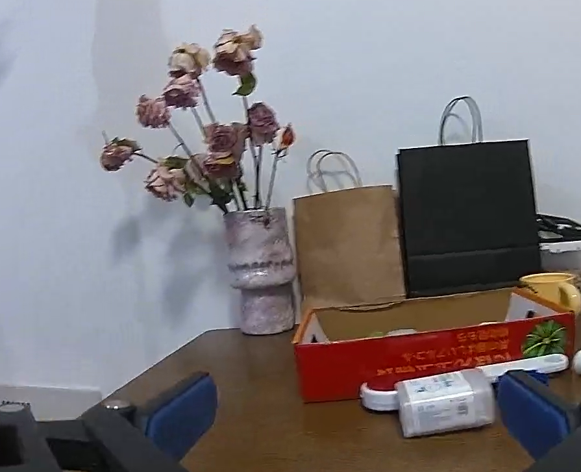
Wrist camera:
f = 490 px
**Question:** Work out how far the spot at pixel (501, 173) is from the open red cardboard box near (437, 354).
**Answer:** 45.6 cm.

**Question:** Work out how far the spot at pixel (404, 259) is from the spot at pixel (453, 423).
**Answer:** 51.9 cm.

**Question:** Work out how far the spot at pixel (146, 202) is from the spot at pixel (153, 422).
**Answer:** 101.6 cm.

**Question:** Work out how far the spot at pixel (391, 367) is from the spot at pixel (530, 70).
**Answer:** 74.3 cm.

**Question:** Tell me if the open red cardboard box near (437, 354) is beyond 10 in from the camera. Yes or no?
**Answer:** Yes.

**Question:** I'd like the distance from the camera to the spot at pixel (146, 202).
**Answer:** 107.1 cm.

